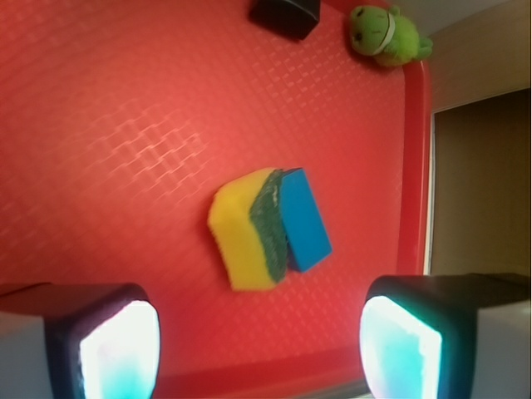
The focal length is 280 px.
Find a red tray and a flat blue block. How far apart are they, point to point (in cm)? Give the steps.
Red tray: at (125, 100), depth: about 14.3 cm
Flat blue block: at (303, 218), depth: about 17.0 cm
Gap in the image plane: about 11.8 cm
Depth gap = 17.0 - 14.3 = 2.7 cm
Total distance = sqrt(gap in the image plane^2 + depth gap^2) = sqrt(11.8^2 + 2.7^2) = 12.1 cm
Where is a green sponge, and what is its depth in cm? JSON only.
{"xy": [245, 229], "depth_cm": 13.2}
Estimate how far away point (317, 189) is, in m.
0.20
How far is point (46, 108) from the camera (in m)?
0.13
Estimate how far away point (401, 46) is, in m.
0.20
